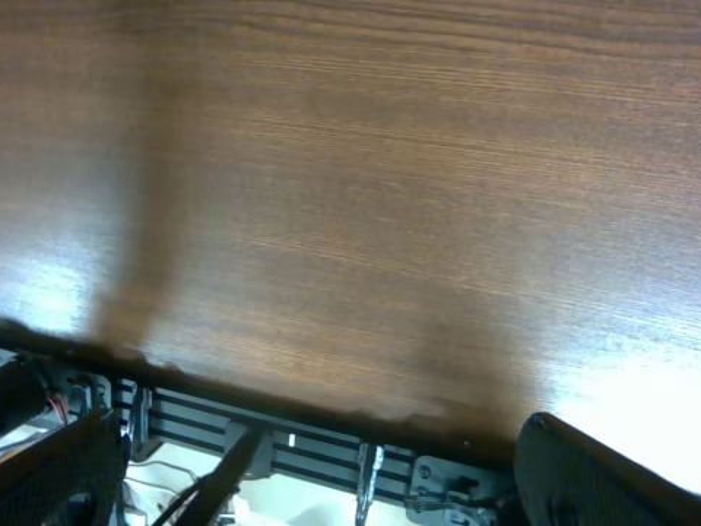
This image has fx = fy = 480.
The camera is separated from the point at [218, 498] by 36.4 centimetres.
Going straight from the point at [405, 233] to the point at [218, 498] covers 25.7 centimetres.
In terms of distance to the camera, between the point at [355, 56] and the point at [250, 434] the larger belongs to the point at [250, 434].
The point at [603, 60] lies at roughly 33.4 centimetres from the camera.
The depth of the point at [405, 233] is 38.8 centimetres.
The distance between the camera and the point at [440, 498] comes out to 39.7 centimetres.
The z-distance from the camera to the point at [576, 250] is 36.5 centimetres.
